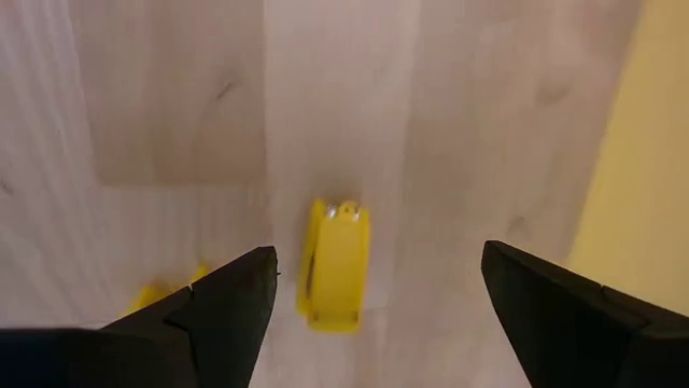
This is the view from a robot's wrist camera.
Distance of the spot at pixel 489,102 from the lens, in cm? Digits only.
12.1

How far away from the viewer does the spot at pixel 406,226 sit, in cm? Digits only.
13.1

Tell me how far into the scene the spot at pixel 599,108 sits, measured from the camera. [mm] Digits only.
132

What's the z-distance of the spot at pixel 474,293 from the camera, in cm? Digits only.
15.0

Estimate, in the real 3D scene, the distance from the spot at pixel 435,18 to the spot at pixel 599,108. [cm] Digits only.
7.6

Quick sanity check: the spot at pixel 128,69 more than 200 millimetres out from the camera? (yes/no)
No.

